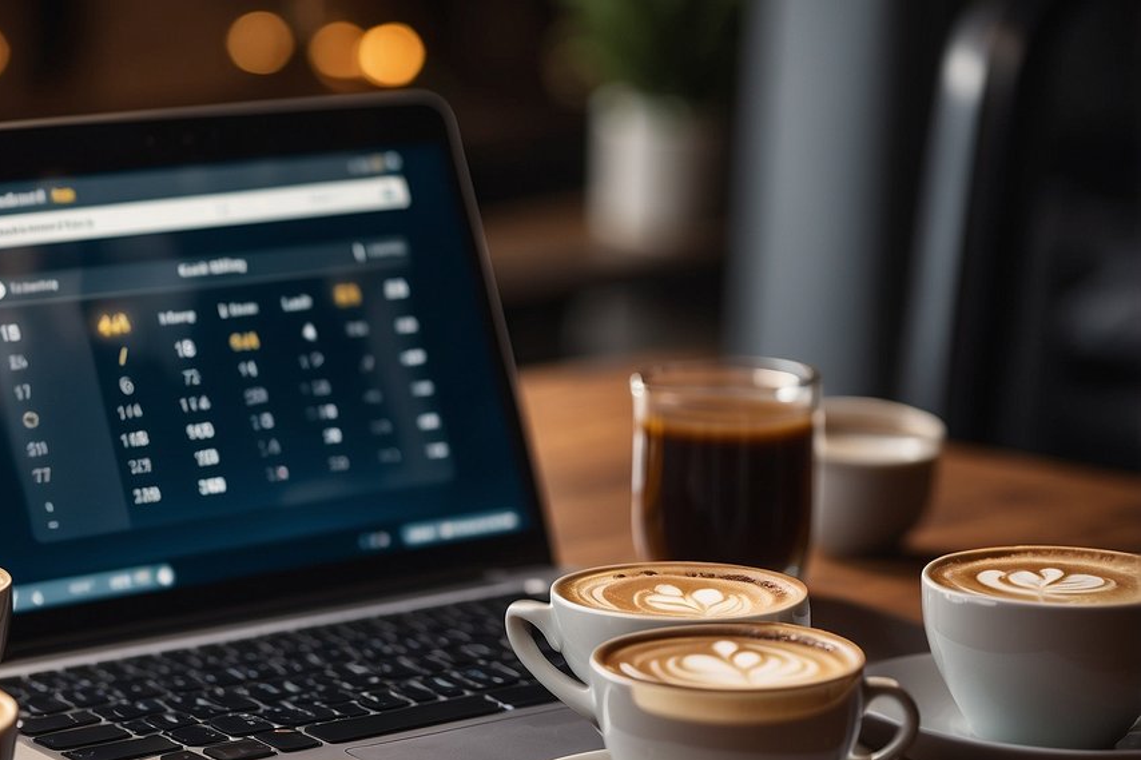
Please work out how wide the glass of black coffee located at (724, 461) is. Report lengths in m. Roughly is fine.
0.08
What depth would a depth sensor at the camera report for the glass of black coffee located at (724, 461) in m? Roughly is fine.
1.22
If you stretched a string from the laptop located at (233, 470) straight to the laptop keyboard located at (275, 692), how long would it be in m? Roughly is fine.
0.15
